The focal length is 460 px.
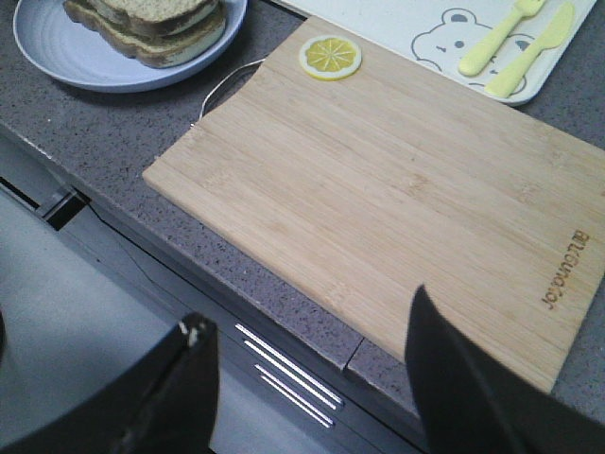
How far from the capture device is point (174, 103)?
436 mm

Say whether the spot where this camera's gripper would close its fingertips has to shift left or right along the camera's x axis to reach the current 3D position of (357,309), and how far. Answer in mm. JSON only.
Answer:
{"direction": "right", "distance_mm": 37}

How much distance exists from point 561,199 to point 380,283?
6.25 inches

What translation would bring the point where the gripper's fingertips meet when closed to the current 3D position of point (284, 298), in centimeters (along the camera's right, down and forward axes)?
(-1.4, 2.8, 22.2)

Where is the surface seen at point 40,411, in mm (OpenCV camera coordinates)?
(-602, 454, 1089)

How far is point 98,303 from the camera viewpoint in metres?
1.21

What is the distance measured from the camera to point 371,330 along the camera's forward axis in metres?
0.31

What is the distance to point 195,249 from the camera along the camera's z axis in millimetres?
359

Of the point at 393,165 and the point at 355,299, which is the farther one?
the point at 393,165

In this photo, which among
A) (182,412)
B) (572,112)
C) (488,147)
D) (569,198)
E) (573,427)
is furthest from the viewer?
(572,112)

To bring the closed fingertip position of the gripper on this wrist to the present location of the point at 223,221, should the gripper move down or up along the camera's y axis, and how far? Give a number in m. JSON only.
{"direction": "up", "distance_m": 0.028}

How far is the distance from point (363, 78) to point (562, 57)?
20.3cm

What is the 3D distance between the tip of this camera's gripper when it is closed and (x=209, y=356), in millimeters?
26

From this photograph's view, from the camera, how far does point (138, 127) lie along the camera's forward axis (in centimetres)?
42.2

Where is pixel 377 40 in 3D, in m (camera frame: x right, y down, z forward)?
(0.078, -0.176, 0.469)

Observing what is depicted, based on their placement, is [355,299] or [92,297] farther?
[92,297]

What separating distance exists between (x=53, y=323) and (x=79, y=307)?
0.07 meters

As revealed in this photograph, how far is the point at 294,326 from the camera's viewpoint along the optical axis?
0.33 metres

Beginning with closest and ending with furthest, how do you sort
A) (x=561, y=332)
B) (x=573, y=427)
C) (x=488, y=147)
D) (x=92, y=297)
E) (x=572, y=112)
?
(x=573, y=427) → (x=561, y=332) → (x=488, y=147) → (x=572, y=112) → (x=92, y=297)

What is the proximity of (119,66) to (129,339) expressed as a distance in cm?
87.4

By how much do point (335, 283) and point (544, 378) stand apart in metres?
0.14

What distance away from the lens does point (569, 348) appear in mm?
305

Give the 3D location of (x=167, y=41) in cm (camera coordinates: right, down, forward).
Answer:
(-12.4, -16.4, 44.1)

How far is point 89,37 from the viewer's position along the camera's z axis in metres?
0.48

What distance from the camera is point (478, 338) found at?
0.31m

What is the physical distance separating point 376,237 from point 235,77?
216 millimetres

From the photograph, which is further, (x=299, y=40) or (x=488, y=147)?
(x=299, y=40)
